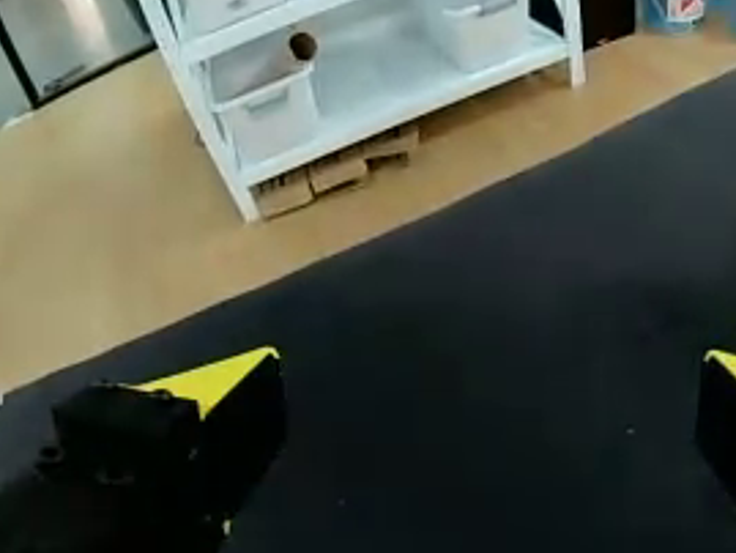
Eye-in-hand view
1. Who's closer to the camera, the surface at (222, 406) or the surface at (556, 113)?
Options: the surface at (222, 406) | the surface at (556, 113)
the surface at (222, 406)
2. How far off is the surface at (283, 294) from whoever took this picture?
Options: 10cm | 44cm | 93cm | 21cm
44cm
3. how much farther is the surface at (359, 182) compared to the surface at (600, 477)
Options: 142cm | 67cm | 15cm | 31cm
142cm
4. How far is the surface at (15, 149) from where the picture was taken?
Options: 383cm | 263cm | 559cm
263cm
